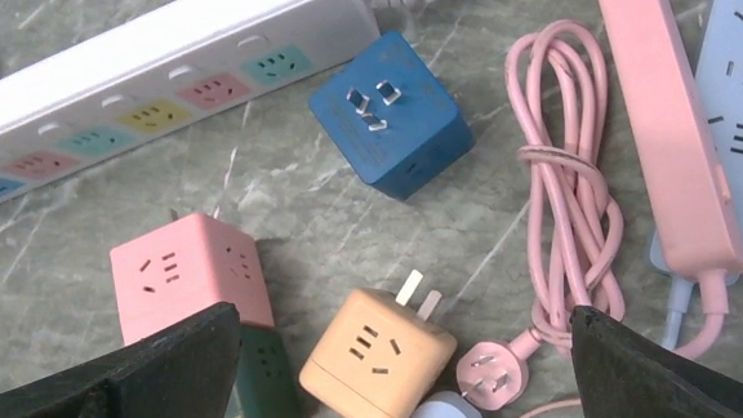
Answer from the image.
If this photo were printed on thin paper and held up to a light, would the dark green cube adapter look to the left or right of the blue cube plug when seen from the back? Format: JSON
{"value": "right"}

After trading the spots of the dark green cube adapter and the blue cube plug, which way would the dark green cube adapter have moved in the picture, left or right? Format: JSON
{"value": "right"}

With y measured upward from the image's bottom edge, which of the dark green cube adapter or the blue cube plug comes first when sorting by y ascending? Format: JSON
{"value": "the dark green cube adapter"}

